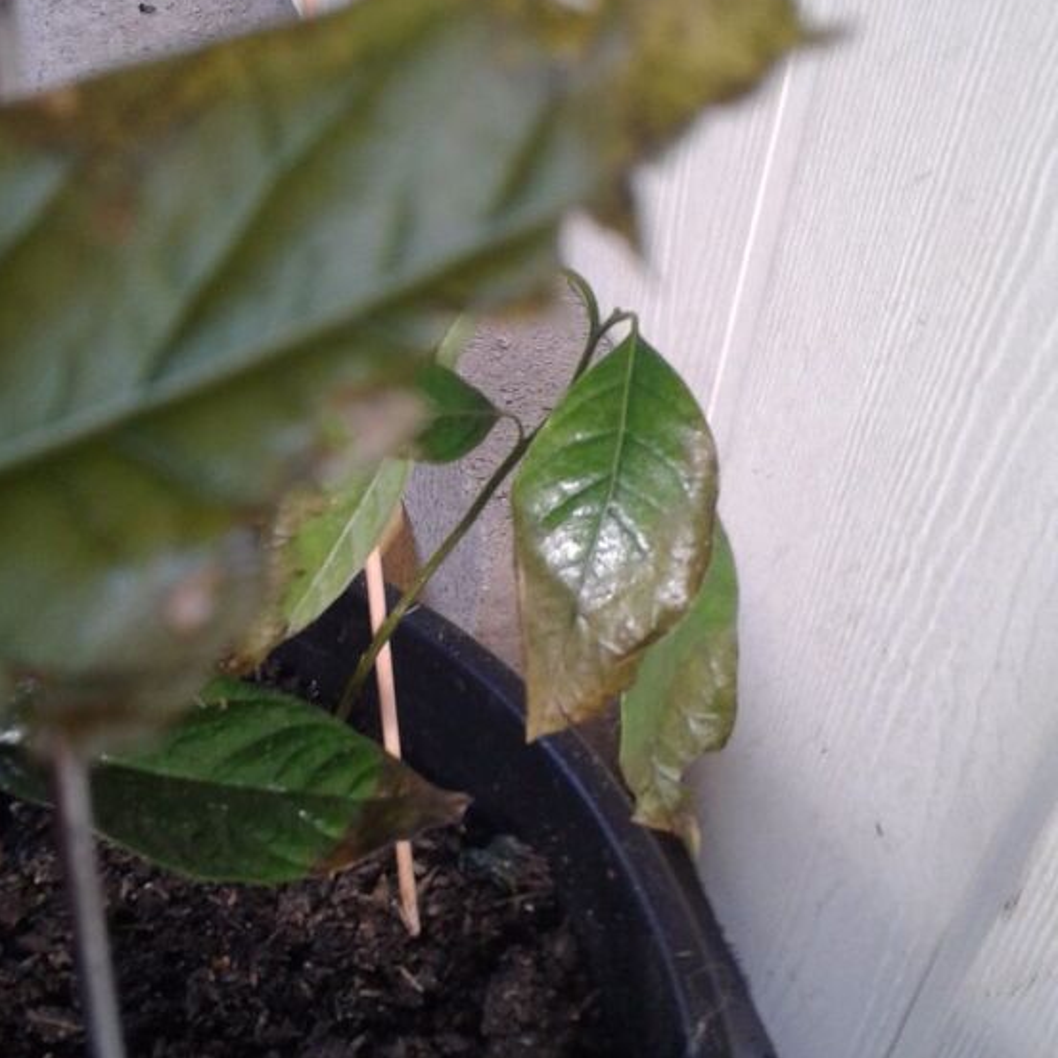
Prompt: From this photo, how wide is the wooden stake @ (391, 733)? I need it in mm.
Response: 4 mm

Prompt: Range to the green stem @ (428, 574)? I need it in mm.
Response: 596 mm

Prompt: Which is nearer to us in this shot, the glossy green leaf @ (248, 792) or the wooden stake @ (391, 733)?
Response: The glossy green leaf

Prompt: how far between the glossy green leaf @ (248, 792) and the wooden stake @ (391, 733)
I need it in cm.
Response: 11.1 cm

